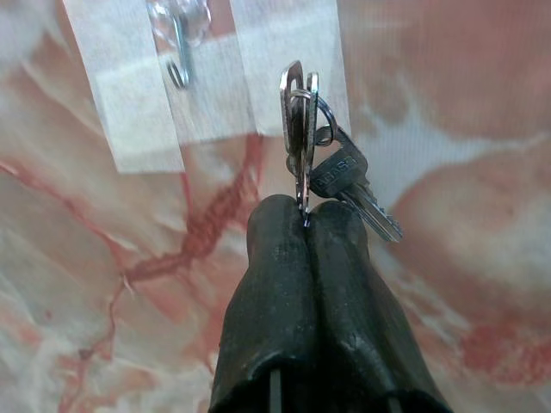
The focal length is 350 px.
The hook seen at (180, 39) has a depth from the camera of twelve centimetres.
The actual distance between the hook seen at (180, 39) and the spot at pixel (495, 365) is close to eighteen centimetres.
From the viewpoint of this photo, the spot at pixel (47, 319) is twenty-one centimetres away.
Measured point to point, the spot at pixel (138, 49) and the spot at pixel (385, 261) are twelve centimetres apart.
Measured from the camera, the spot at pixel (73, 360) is twenty-two centimetres away.
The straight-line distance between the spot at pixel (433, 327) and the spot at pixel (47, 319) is twenty-one centimetres.
